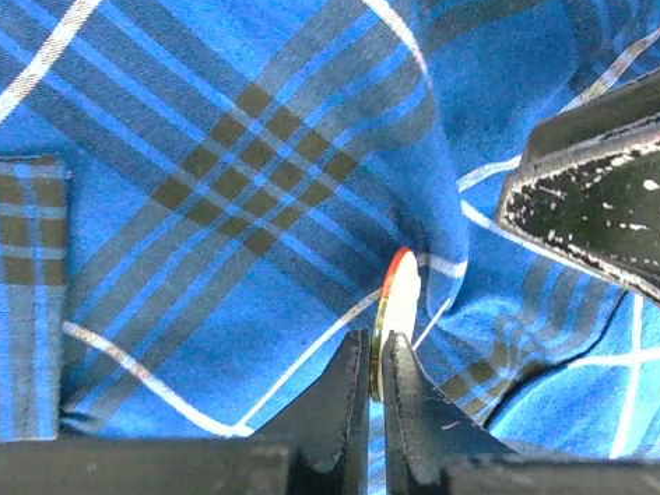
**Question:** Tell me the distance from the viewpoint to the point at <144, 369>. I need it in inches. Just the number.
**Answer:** 6

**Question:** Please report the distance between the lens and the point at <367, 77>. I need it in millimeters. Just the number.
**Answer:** 132

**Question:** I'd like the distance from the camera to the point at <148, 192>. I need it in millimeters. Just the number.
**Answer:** 138

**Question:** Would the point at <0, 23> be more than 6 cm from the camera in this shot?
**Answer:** yes

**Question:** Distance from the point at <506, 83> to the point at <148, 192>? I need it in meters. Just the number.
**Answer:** 0.09

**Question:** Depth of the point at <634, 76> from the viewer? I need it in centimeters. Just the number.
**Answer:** 14

